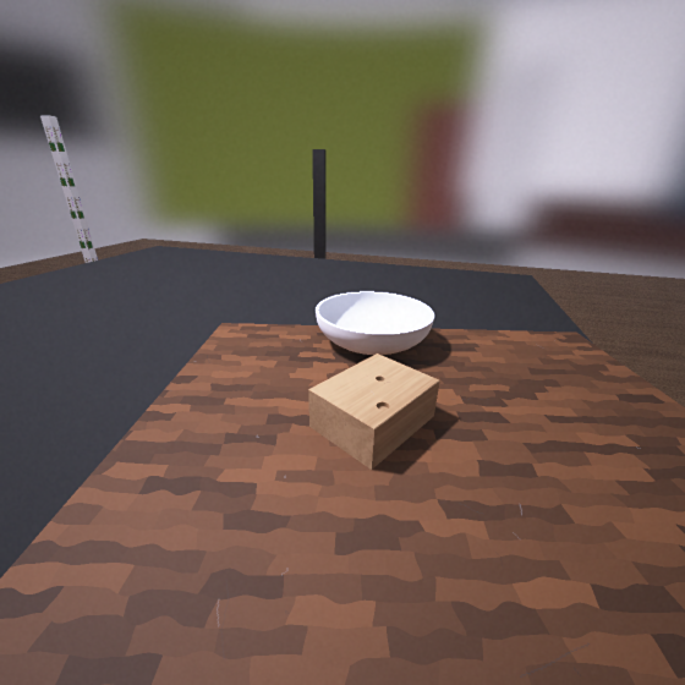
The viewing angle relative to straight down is 64°.
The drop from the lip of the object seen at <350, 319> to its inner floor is 3 cm.
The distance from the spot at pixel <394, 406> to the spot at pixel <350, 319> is 20 cm.
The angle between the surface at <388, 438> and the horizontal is 90°.
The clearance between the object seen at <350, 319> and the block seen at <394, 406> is 3 cm.
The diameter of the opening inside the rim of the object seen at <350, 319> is 12 cm.
